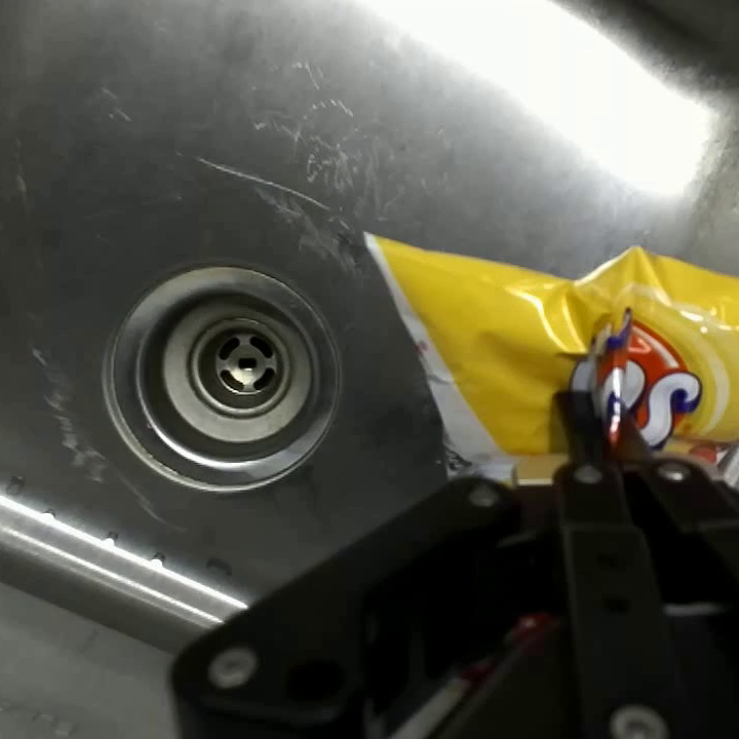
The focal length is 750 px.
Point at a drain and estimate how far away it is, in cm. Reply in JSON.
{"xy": [224, 381], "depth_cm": 38.7}
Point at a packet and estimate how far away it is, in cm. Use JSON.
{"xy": [662, 335], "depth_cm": 15.9}
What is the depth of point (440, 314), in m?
0.164
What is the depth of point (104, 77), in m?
0.348
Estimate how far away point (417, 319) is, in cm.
16.6
